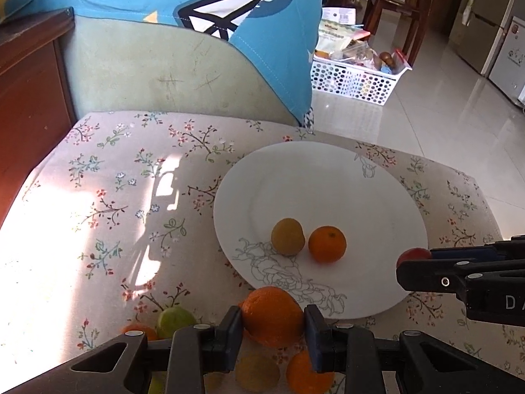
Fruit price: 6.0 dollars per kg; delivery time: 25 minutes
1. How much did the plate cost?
Can't tell from the photo
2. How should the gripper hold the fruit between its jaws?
Gently, without squeezing hard
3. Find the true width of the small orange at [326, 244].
3 centimetres
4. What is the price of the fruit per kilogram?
6.0 dollars per kg
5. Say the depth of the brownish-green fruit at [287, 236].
25 centimetres
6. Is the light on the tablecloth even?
No, bright patches of sunlight fall on its left side while other parts are dimmer.
